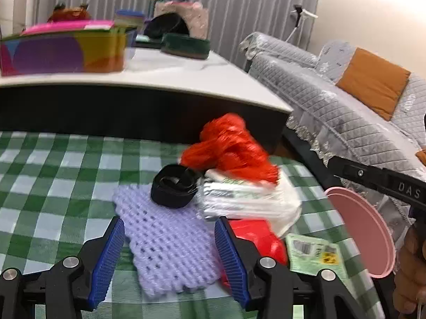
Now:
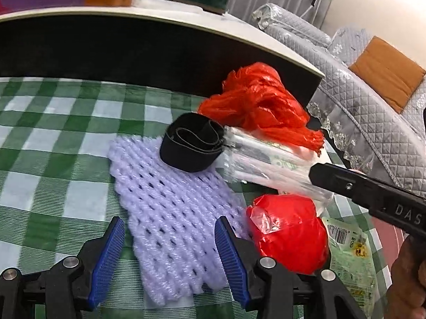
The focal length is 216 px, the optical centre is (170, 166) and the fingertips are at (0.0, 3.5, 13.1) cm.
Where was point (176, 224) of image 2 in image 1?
[162, 245]
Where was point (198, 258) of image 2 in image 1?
[178, 267]
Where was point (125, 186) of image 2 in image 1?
[127, 221]
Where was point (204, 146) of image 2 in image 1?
[183, 189]
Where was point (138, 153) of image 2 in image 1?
[135, 197]
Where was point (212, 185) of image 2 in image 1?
[190, 217]
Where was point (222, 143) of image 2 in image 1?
[196, 185]
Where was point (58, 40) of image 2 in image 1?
[65, 104]
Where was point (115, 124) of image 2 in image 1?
[117, 175]
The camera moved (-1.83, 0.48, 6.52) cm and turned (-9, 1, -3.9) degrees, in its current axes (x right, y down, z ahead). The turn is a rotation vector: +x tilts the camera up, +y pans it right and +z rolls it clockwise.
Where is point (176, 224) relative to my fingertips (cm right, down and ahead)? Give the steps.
In image 1: (162, 245)
Lens distortion: small
Without the rotation = (162, 245) rotated by (9, -1, 3.9) degrees = (155, 208)
Disparity in x = 155 - 176 = -21 px
Pixels from centre = 155 - 170 = -15 px
Depth = (focal length * move right - pixels from centre * move ahead) / disparity = (216 * (-1.83) - (-15) * 6.52) / (-21) = (-395.28 - (-97.8)) / (-21) = -297.48 / (-21) = 14.2 cm
Right of the camera = (x - centre x) * depth / focal length = (176 - 170) * 14.2 / 216 = 0.4 cm
Down from the camera = (y - centre y) * depth / focal length = (224 - 166) * 14.2 / 216 = 3.8 cm
Offset = (right, down, depth) - fingertips = (0.4, 3.8, 14.2) - (0.0, 3.5, 13.1) = (0.4, 0.3, 1.1) cm
Would the fingertips close on that exact spot? maybe
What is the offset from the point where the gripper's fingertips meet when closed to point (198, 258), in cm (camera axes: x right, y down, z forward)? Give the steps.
In image 1: (178, 267)
Lens distortion: small
Without the rotation = (178, 267) rotated by (9, -1, 3.9) degrees = (168, 228)
Disparity in x = 168 - 198 = -30 px
Pixels from centre = 168 - 170 = -2 px
Depth = (focal length * move right - pixels from centre * move ahead) / disparity = (216 * (-1.83) - (-2) * 6.52) / (-30) = (-395.28 - (-13.04)) / (-30) = -382.24 / (-30) = 12.7 cm
Right of the camera: about 1.8 cm
Down from the camera: about 5.8 cm
Offset = (right, down, depth) - fingertips = (1.8, 5.8, 12.7) - (0.0, 3.5, 13.1) = (1.8, 2.3, -0.4) cm
Would the fingertips close on that exact spot? no
